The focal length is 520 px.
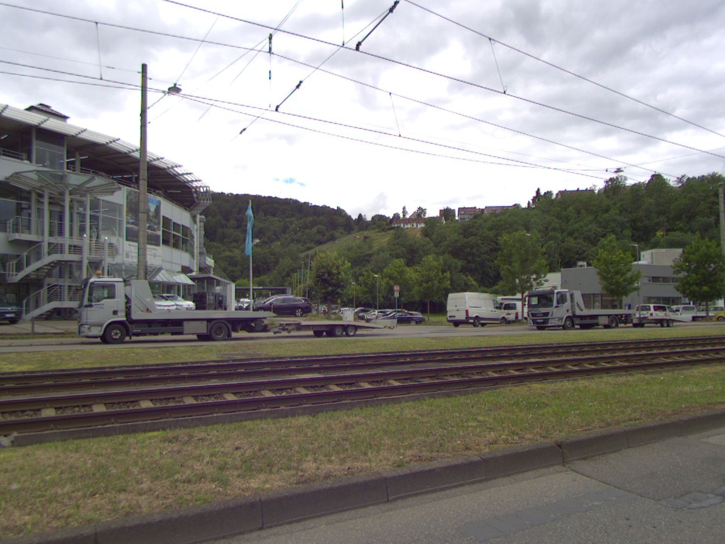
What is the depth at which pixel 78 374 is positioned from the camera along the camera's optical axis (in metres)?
9.65

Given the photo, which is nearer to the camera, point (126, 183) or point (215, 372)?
point (215, 372)

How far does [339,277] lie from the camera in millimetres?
38761

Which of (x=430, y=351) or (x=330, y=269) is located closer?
(x=430, y=351)

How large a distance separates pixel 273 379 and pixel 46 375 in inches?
181

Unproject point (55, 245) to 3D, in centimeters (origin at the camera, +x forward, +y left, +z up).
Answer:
(3325, 2084, 173)

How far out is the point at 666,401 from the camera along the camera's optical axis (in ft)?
22.2

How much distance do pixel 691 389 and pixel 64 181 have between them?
3317 centimetres

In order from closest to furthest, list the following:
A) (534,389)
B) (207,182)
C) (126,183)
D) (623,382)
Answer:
(534,389)
(623,382)
(126,183)
(207,182)

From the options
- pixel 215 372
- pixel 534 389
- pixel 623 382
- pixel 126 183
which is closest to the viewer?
pixel 534 389

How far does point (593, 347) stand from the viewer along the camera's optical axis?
16.5m

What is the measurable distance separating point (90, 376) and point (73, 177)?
3087 cm

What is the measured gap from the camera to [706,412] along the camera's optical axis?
6.47 meters

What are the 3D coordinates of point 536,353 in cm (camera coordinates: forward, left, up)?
(1500, -480, -220)

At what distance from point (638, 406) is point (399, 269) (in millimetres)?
51647

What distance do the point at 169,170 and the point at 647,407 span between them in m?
44.6

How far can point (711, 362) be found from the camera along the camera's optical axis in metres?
11.4

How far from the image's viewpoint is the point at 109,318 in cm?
1969

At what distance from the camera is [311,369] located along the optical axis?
10148 millimetres

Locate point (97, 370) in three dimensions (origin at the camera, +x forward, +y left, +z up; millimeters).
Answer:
(9898, 5344, -1911)

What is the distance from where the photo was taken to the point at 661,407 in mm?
6453

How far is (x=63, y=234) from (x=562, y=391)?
1222 inches
